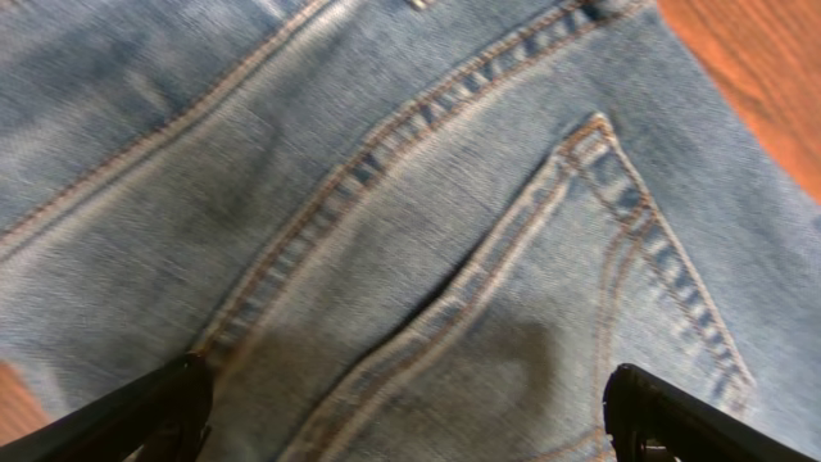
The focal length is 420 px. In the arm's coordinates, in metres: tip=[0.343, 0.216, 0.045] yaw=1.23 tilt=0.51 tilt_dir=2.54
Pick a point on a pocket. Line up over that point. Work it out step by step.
Pocket: pixel (539, 295)
Where the gripper would land: (392, 344)
Offset right in the image ≈ 0.051 m
Offset up in the image ≈ 0.014 m
Image right, in the arm's axes = (cos(yaw), sin(yaw)) = (cos(1.23), sin(1.23)) = (0.334, 0.942)
Image up, in the arm's axes = (-sin(yaw), cos(yaw)) = (-0.942, 0.334)
Move = offset right × image right + offset up × image up = 0.051 × (0.334, 0.942) + 0.014 × (-0.942, 0.334) = (0.004, 0.053) m
New position = tip + move = (0.343, 0.216) + (0.004, 0.053) = (0.347, 0.269) m
Length of the move = √(0.004² + 0.053²) = 0.053 m
Lined up to begin with (within 0.02 m)? 0.053 ≥ 0.02, so no
